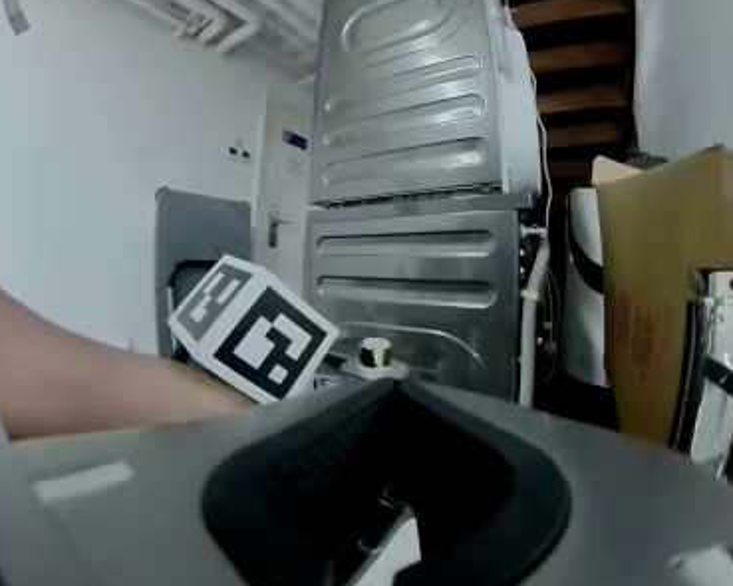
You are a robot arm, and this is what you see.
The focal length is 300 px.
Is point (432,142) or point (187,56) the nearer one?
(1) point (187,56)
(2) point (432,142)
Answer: 2
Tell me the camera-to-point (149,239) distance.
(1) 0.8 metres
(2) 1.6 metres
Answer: 2
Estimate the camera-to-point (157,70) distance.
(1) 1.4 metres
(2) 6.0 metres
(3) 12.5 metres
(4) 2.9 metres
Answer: 1
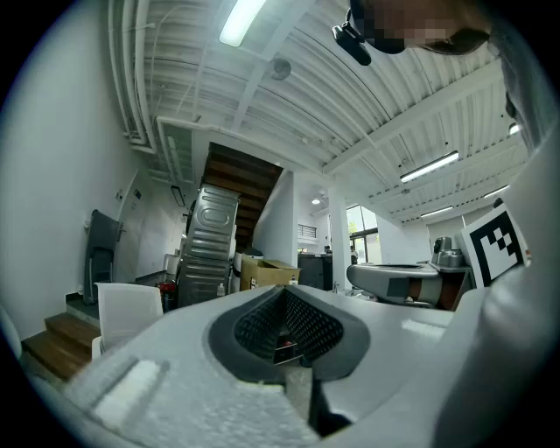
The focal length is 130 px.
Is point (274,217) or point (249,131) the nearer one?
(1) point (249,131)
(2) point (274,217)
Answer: 1
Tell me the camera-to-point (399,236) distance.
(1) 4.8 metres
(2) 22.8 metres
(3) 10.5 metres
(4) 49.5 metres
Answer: 1
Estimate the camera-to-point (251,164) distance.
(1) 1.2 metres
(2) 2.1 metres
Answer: 2
